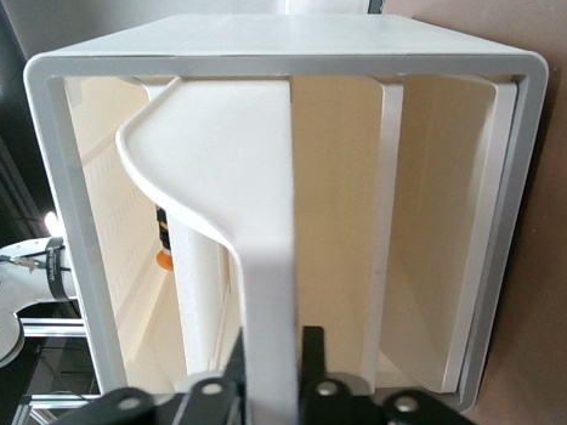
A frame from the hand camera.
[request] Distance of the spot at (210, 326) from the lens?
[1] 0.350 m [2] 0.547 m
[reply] [1] 0.350 m
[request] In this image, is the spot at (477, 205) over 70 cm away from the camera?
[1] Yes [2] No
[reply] [2] No
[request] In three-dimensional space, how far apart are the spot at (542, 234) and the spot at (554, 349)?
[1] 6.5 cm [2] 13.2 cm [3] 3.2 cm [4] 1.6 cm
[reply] [1] 6.5 cm
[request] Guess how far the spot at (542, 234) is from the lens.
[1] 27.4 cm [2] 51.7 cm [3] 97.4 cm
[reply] [1] 27.4 cm
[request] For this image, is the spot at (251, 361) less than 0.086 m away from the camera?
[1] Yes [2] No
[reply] [2] No
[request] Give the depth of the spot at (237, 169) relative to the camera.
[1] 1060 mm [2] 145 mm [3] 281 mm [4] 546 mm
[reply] [2] 145 mm
